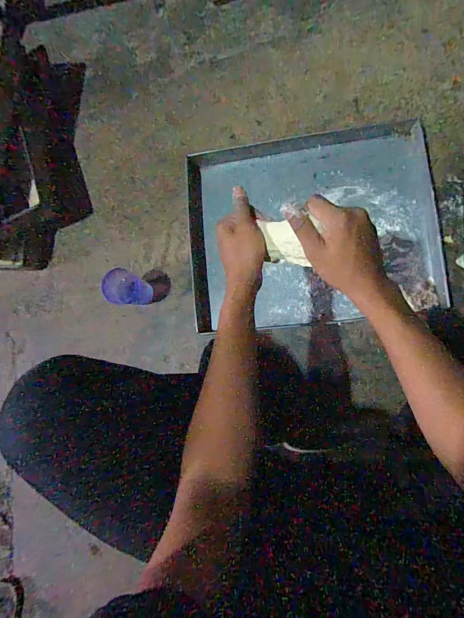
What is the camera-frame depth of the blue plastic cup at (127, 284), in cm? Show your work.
Edges: (101, 288), (152, 288)
True size across the view ≈ 11.6 cm
Size in pixels = 152 − 101 = 51 px
Focal length ≈ 340 px
Distance = focal length × true size / size in pixels = 340 × 11.6 / 51 = 77.3 cm
